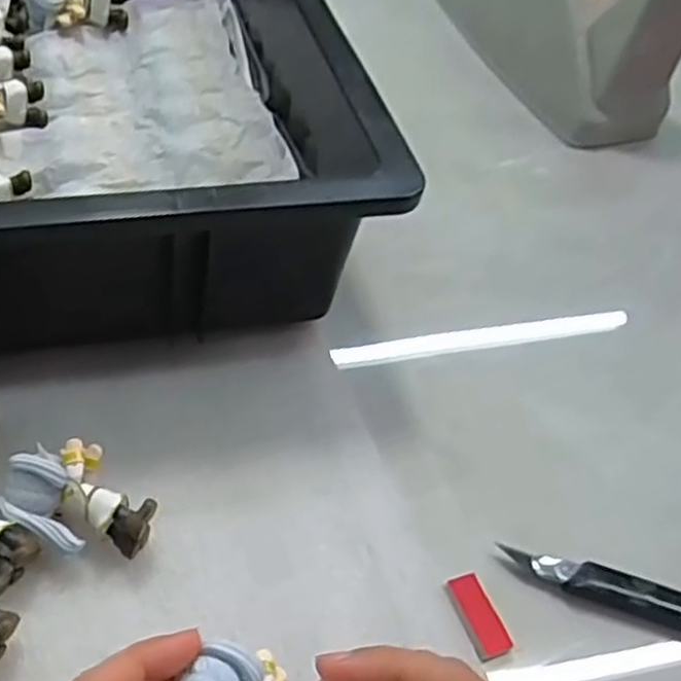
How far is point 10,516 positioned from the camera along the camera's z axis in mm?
282

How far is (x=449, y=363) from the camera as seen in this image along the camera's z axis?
0.41 m

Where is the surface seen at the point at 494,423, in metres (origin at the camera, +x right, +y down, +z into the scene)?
(0.073, 0.044, 0.401)

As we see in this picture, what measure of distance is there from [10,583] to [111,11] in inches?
14.87

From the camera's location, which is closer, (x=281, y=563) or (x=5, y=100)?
(x=281, y=563)

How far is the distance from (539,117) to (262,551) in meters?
0.38

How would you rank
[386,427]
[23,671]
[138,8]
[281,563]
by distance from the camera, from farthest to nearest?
[138,8] > [386,427] > [281,563] > [23,671]

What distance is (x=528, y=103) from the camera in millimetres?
583

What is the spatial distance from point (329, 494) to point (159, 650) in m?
0.13

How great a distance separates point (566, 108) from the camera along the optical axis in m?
0.56

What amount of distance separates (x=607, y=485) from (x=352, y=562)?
0.14 m

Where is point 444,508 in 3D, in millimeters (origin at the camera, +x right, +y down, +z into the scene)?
(45, 78, 356)

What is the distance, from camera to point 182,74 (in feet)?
1.57

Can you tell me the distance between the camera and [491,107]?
0.58m

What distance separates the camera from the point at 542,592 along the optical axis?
0.34 meters

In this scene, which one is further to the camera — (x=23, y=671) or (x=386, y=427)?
(x=386, y=427)

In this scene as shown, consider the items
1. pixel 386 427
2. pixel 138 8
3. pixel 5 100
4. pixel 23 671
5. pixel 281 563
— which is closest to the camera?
pixel 23 671

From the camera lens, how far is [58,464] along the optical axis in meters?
0.29

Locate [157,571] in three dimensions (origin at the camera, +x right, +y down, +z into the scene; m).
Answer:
(-0.075, 0.096, 0.298)

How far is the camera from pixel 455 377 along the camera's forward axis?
0.41 meters

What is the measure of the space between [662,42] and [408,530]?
368mm

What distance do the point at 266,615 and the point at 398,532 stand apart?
0.238ft

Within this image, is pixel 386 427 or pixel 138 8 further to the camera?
pixel 138 8
